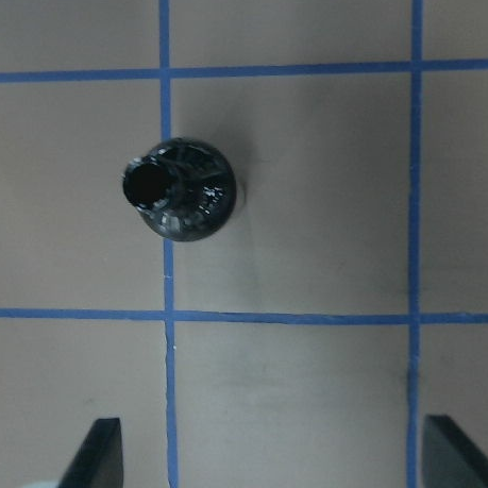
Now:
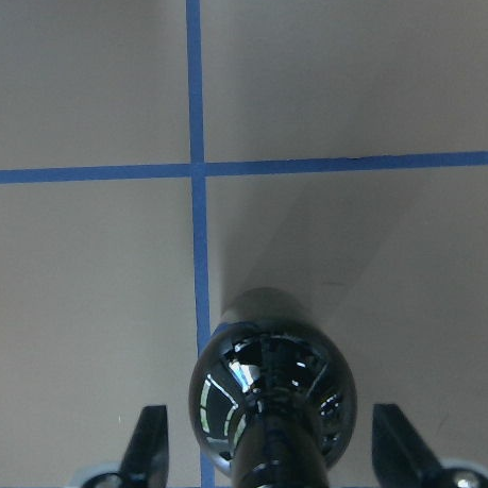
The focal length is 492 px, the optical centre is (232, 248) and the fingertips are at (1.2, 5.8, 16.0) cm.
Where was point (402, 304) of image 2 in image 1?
[313, 177]
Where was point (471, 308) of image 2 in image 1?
[364, 181]
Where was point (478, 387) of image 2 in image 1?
[368, 240]
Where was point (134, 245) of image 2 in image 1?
[117, 129]
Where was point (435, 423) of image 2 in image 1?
[336, 266]
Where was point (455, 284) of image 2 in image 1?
[353, 162]
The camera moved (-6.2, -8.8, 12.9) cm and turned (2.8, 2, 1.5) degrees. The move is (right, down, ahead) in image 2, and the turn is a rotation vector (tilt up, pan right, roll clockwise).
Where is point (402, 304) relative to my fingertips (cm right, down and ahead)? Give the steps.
Same point in image 1: (313, 177)
Lens distortion: small
With the camera's turn undone = (313, 177) rotated by (-2.8, -2, -1.5) degrees = (293, 200)
Shift in x = 293 − 402 = -109 px
Pixels from centre = 293 − 232 = 61 px
Depth = (focal length × move right − pixels from centre × move ahead) / shift = (492 × (-6.2) − 61 × 12.9) / (-109) = (-3050.4 − 786.9) / (-109) = -3837.3 / (-109) = 35.2 cm
Right of the camera = (x − centre x) × depth / focal length = (402 − 232) × 35.2 / 492 = 12.2 cm
Down from the camera = (y − centre y) × depth / focal length = (304 − 248) × 35.2 / 492 = 4.0 cm
Offset = (right, down, depth) − fingertips = (12.2, 4.0, 35.2) − (1.2, 5.8, 16.0) = (11.0, -1.8, 19.2) cm
Would the fingertips close on that exact spot? no
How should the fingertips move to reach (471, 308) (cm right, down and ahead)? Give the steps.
Same point in image 1: (364, 181)
Lens distortion: small
With the camera's turn undone = (364, 181) rotated by (-2.8, -2, -1.5) degrees = (344, 203)
Shift in x = 344 − 471 = -127 px
Pixels from centre = 344 − 232 = 112 px
Depth = (focal length × move right − pixels from centre × move ahead) / shift = (492 × (-6.2) − 112 × 12.9) / (-127) = (-3050.4 − 1444.8) / (-127) = -4495.2 / (-127) = 35.4 cm
Right of the camera = (x − centre x) × depth / focal length = (471 − 232) × 35.4 / 492 = 17.2 cm
Down from the camera = (y − centre y) × depth / focal length = (308 − 248) × 35.4 / 492 = 4.3 cm
Offset = (right, down, depth) − fingertips = (17.2, 4.3, 35.4) − (1.2, 5.8, 16.0) = (16.0, -1.5, 19.4) cm
Would the fingertips close on that exact spot? no
